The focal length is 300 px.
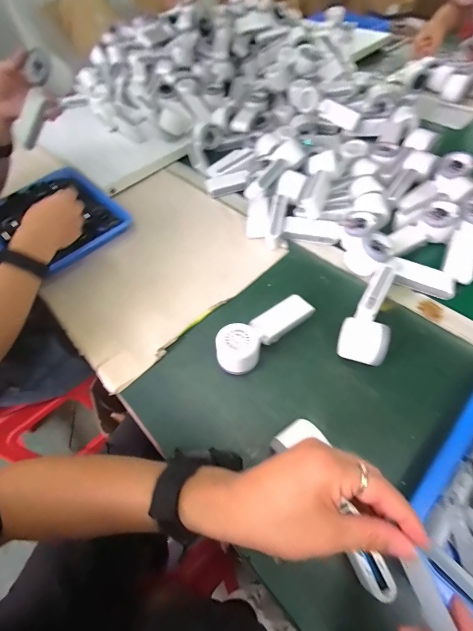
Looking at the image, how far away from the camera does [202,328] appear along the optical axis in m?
0.50

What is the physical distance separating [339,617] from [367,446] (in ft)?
0.56

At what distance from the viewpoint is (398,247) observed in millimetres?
527

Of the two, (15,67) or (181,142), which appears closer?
(15,67)

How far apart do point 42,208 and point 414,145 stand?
75.4 cm

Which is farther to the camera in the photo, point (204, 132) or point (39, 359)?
point (204, 132)

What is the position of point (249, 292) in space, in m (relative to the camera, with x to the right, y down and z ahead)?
(0.023, -0.042, 0.538)

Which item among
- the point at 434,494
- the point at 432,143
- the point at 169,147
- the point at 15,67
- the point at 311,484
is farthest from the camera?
the point at 169,147

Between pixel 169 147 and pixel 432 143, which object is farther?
pixel 169 147

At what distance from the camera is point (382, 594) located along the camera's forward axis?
269 millimetres

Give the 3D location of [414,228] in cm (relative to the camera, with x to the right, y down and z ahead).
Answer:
(31.7, -15.5, 53.8)

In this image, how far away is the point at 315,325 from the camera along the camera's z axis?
0.49m

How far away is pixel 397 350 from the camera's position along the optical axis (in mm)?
432

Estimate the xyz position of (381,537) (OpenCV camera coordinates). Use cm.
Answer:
(10.1, 15.5, 21.1)

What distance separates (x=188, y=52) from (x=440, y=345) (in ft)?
3.69

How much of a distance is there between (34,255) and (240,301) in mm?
337

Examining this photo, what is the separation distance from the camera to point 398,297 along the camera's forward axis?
48.1cm

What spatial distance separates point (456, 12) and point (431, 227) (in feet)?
4.00

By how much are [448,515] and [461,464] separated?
0.06m

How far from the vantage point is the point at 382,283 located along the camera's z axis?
45.8cm

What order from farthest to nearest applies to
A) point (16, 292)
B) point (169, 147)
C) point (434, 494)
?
point (169, 147), point (16, 292), point (434, 494)

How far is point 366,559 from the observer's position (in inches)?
11.22

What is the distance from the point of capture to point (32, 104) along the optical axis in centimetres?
59.2
